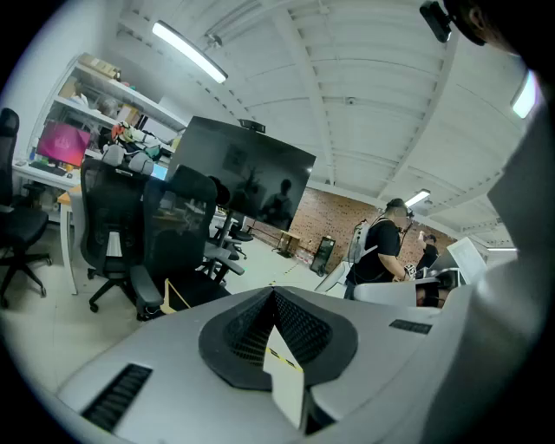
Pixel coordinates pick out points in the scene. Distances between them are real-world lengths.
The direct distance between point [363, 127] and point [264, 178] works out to 2.09 m.
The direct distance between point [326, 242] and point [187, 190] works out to 3.75 m.
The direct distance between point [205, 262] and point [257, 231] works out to 3.22 m.
